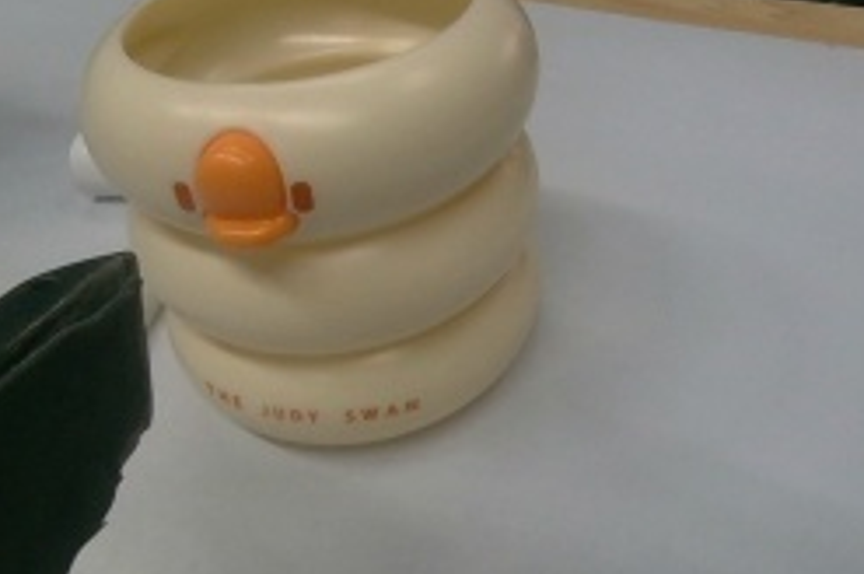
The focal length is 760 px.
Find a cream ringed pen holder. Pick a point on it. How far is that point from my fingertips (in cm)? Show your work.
Where the fingertips would meet: at (500, 285), depth ≈ 11.2 cm
Cream ringed pen holder: at (309, 89), depth ≈ 13.6 cm
Ahead = object depth - fingertip depth = 13.6 - 11.2 = 2.4 cm
Right of the fingertips ≈ -3.2 cm
Down from the fingertips ≈ -3.4 cm
Distance = √(ahead² + right² + down²) = √(2.4² + (-3.2)² + (-3.4)²) = 5.2 cm
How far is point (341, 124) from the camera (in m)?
0.136
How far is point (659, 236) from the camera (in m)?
0.250
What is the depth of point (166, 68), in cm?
18.5
